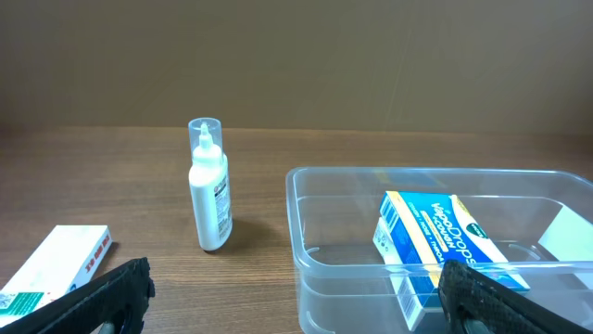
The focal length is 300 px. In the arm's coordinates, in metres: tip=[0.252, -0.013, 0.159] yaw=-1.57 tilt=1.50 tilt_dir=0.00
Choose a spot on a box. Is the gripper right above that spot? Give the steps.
Box: pixel (435, 242)
Spot straight below the gripper: below the image
Error right in the image ~ 0.122 m
Error up in the image ~ 0.120 m
Image right, in the arm's axes = (cos(yaw), sin(yaw)) = (cos(-1.57), sin(-1.57)) = (0.001, -1.000)
Image up, in the arm's axes = (-sin(yaw), cos(yaw)) = (1.000, 0.001)
Move = error right * image right + error up * image up = 0.122 * (0.001, -1.000) + 0.120 * (1.000, 0.001) = (0.120, -0.122) m
New position = tip + move = (0.252, -0.013) + (0.120, -0.122) = (0.372, -0.135) m
Length of the move = sqrt(0.120**2 + (-0.122)**2) = 0.171 m
Lined up (within 0.02 m)? 0.171 >= 0.02, so no
